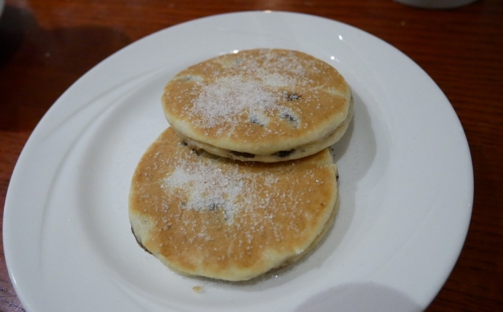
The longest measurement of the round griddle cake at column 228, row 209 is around 79 millimetres.
